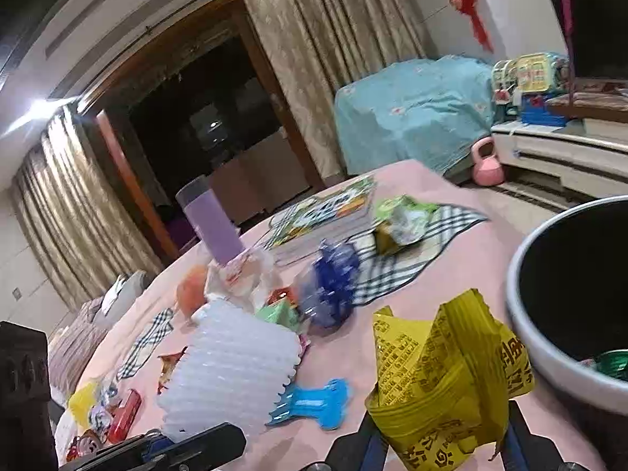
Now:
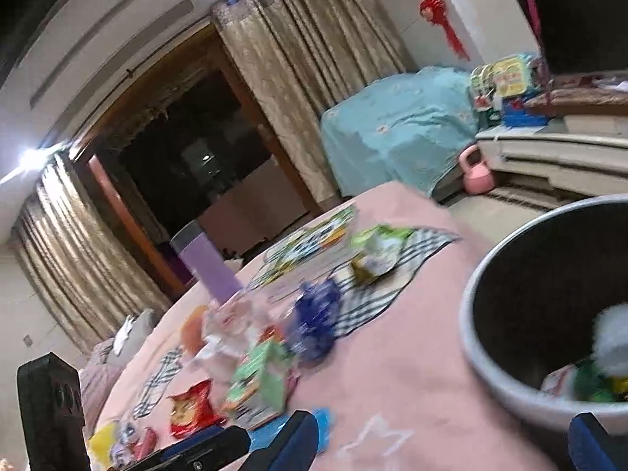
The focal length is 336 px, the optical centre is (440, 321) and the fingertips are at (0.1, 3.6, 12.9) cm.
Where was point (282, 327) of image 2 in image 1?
[299, 288]
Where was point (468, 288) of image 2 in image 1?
[513, 262]
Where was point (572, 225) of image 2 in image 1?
[614, 216]
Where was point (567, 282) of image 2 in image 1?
[602, 272]
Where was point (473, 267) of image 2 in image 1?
[515, 243]
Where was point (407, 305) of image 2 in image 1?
[437, 277]
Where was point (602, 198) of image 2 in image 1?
out of view
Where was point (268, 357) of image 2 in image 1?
[279, 319]
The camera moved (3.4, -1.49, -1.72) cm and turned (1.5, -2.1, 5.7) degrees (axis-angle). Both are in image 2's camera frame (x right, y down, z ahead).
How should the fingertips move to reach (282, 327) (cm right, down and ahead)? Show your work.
Same point in image 1: (299, 288)
Lens distortion: too large to triangulate
Depth by eye ≈ 30.0 cm
Right of the camera ≈ -15.2 cm
Down from the camera ≈ 0.6 cm
From the fingertips = (right, down, depth) - fingertips = (-15.2, 0.6, 30.0) - (0.1, 3.6, 12.9) = (-15.3, -3.0, 17.1) cm
Between the fingers? no
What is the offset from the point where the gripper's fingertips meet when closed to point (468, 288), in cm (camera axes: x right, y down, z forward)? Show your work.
Same point in image 1: (513, 262)
Lens distortion: small
With the camera's turn undone = (513, 262) rotated by (-1.5, 2.1, -5.7) degrees = (520, 263)
Parallax in x = 520 - 468 = 52 px
Pixels from centre = 520 - 440 = 80 px
Depth = (focal length * move right - pixels from centre * move ahead) / parallax = (336 * 3.4 - 80 * (-1.72)) / 52 = (1142.4 - (-137.6)) / 52 = 1280 / 52 = 24.6 cm
Right of the camera = (x - centre x) * depth / focal length = (468 - 440) * 24.6 / 336 = 2.1 cm
Down from the camera = (y - centre y) * depth / focal length = (288 - 321) * 24.6 / 336 = -2.4 cm
From the fingertips = (right, down, depth) - fingertips = (2.1, -2.4, 24.6) - (0.1, 3.6, 12.9) = (2.0, -6.0, 11.7) cm
Between the fingers? no
